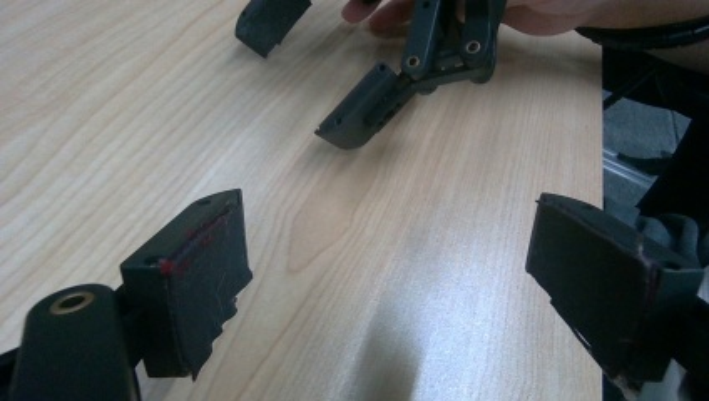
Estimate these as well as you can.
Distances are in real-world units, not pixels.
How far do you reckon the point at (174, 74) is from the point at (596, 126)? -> approx. 25.2 centimetres
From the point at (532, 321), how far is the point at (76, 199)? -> approx. 19.0 centimetres
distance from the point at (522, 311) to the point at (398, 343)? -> approx. 5.5 centimetres
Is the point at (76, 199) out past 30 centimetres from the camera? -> nope
